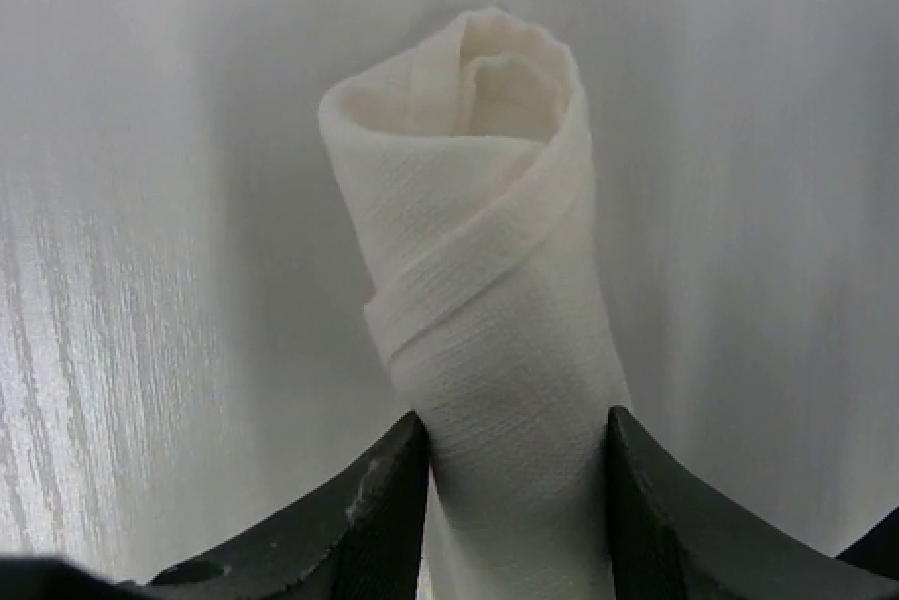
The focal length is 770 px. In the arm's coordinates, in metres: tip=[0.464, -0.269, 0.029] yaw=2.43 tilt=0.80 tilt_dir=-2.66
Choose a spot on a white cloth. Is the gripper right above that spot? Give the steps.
White cloth: pixel (457, 142)
Where the gripper would land: (509, 420)
Error right in the image ≈ -0.013 m
Error up in the image ≈ 0.051 m
Image right, in the arm's axes = (cos(yaw), sin(yaw)) = (cos(2.43), sin(2.43)) = (-0.757, 0.653)
Image up, in the arm's axes = (-sin(yaw), cos(yaw)) = (-0.653, -0.757)
Move = error right * image right + error up * image up = -0.013 * (-0.757, 0.653) + 0.051 * (-0.653, -0.757) = (-0.023, -0.047) m
Goal = tip + move = (0.464, -0.269) + (-0.023, -0.047) = (0.441, -0.316) m
Distance to move = sqrt((-0.023)^2 + (-0.047)^2) = 0.052 m
Lined up (within 0.02 m)? 0.052 >= 0.02, so no
